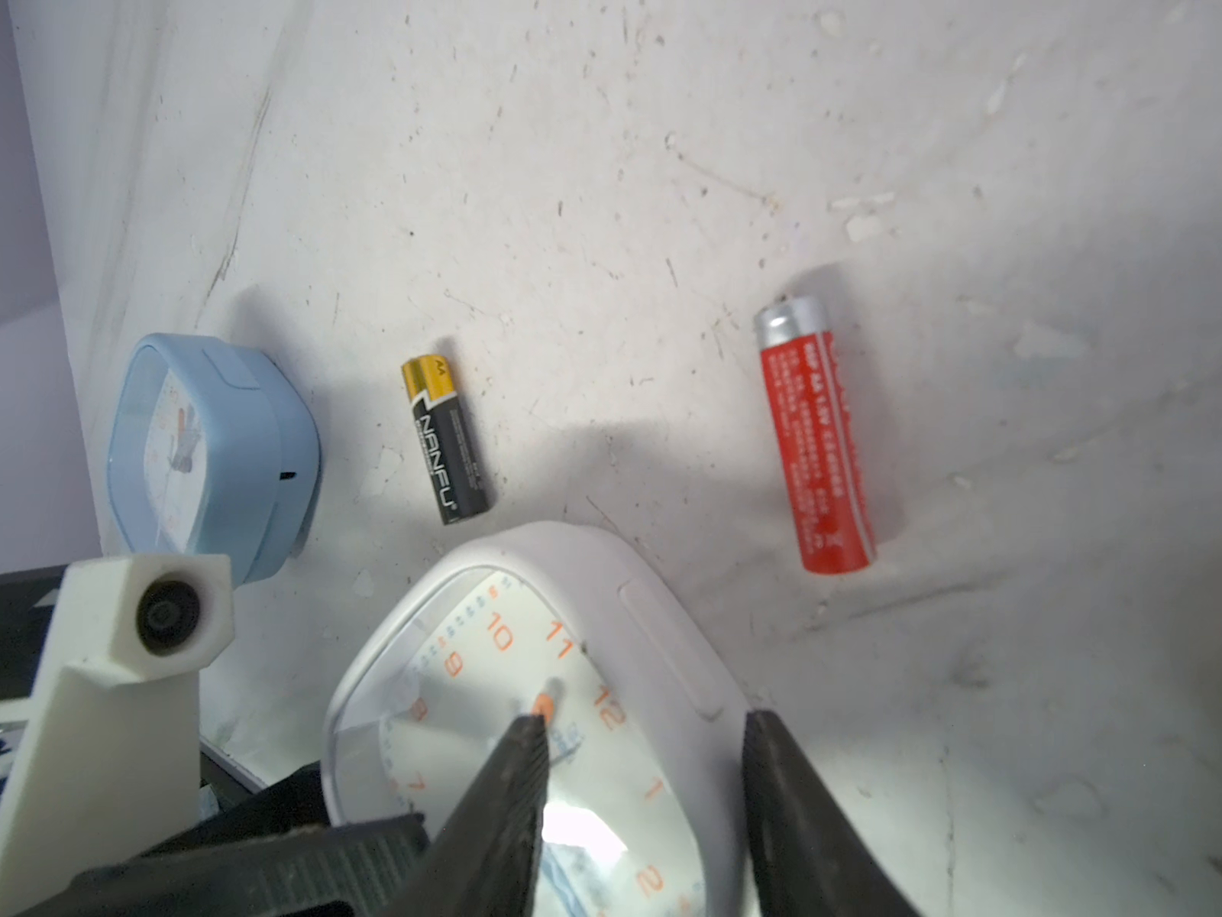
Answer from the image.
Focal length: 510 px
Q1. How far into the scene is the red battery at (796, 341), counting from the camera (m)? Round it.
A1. Roughly 0.09 m

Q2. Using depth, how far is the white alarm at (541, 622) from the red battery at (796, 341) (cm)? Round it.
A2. Roughly 7 cm

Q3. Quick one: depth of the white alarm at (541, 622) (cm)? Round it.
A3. Roughly 11 cm

